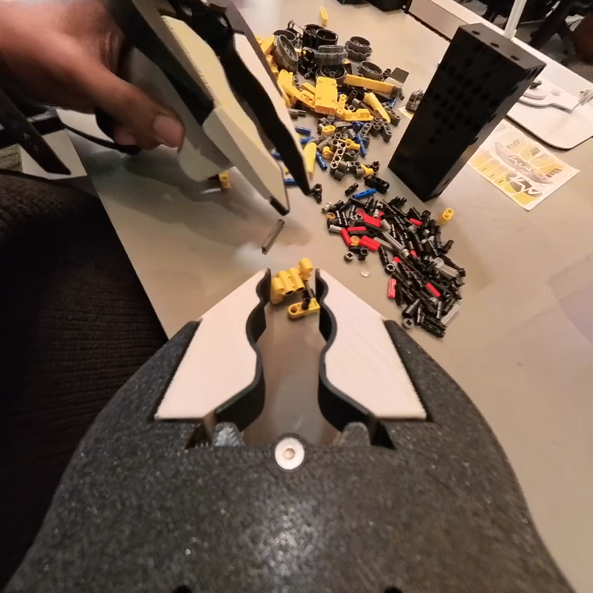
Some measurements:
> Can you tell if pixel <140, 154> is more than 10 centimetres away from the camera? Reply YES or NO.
YES.
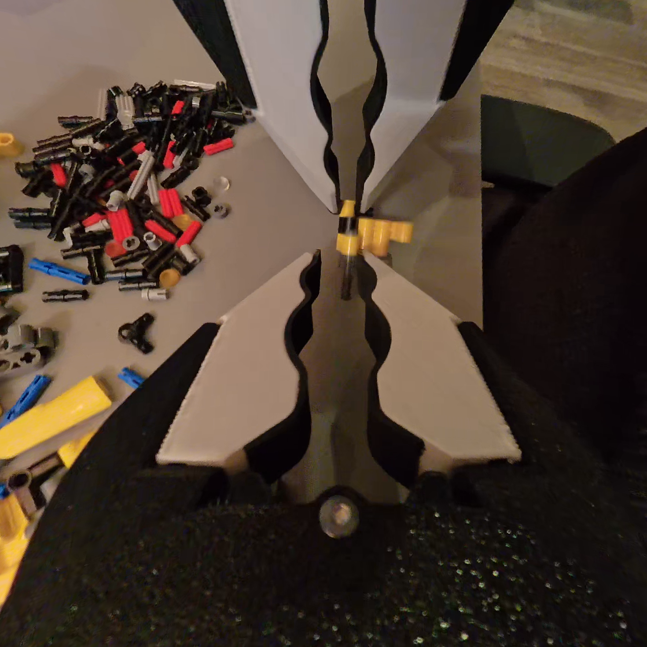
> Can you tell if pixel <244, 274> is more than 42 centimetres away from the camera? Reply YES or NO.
NO.
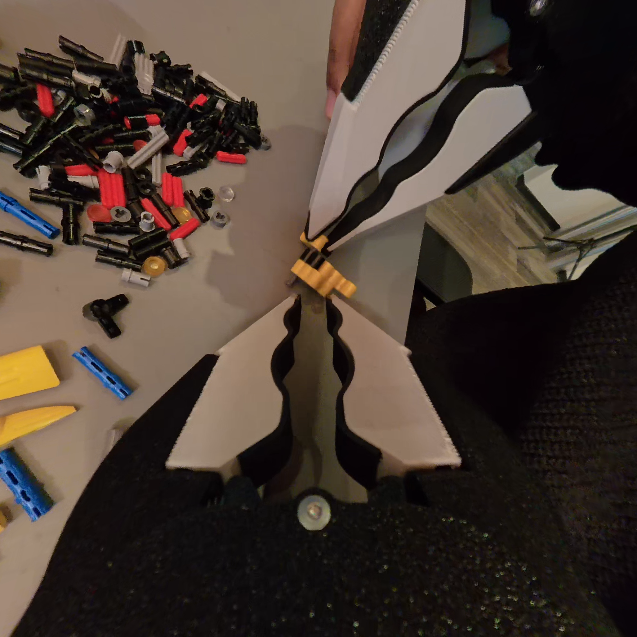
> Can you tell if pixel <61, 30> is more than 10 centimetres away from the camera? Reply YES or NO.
YES.
